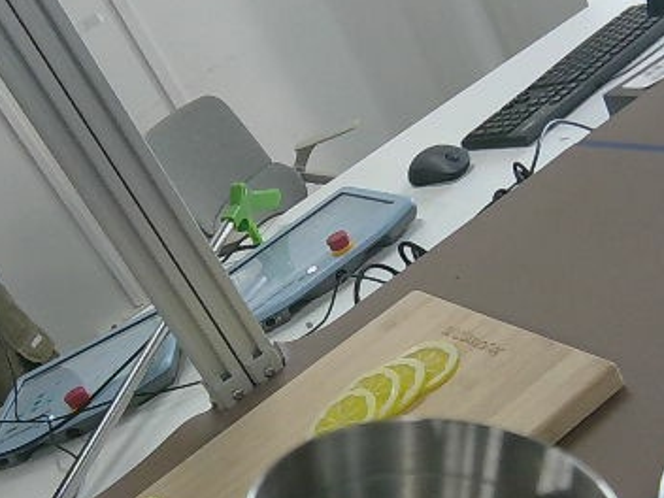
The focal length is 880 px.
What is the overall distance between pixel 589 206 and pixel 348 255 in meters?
0.42

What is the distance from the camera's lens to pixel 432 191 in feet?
4.07

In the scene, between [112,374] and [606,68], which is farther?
[606,68]

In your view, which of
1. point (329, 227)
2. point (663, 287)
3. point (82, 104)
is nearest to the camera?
point (663, 287)

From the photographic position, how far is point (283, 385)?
698mm

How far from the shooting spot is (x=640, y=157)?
77.1cm

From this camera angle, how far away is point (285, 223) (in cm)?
136.6

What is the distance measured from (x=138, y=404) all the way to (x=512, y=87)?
31.92 inches

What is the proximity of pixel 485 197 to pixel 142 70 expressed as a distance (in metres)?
1.68

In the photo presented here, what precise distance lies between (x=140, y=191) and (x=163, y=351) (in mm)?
483

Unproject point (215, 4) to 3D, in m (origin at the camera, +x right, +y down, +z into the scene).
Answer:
(-0.339, -0.714, 2.644)

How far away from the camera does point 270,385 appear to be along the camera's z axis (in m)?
0.71

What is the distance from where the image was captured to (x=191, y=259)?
689mm

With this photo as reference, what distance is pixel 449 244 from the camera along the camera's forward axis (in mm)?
805

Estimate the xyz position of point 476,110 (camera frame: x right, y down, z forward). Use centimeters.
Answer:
(23.9, -22.9, 146.8)

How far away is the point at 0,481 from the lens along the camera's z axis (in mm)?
1094

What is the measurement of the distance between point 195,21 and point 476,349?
7.270ft

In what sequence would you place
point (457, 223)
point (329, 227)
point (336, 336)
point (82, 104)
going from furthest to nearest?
point (329, 227) > point (457, 223) > point (336, 336) > point (82, 104)

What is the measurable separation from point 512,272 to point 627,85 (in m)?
0.44

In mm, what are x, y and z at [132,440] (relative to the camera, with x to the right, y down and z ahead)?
(-230, 221, 1006)

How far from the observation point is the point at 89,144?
649 millimetres

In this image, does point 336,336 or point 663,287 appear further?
point 336,336
